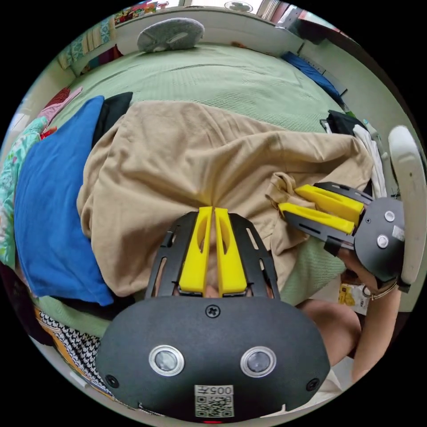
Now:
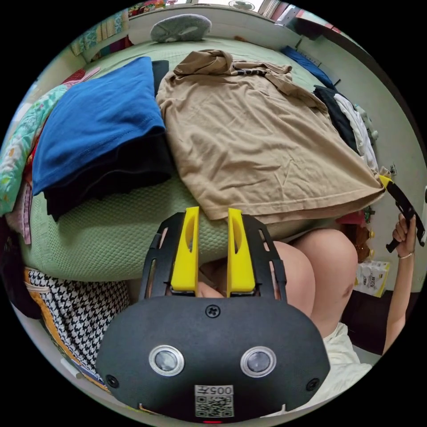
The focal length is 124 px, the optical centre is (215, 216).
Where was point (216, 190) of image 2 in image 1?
hidden
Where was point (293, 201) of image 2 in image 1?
hidden
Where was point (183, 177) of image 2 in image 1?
hidden
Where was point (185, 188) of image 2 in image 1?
hidden
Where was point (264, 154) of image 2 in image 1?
hidden
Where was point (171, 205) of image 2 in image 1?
hidden
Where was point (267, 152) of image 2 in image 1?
hidden
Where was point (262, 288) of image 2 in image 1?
on the gripper
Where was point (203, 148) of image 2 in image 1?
hidden
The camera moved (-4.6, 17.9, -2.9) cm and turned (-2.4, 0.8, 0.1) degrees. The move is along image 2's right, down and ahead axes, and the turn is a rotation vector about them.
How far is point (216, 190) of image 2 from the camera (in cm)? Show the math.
In image 1: hidden, so can't triangulate
Depth by eye ≈ 18.1 cm
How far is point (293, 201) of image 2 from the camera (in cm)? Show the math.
In image 1: hidden, so can't triangulate
Depth by eye ≈ 20.0 cm
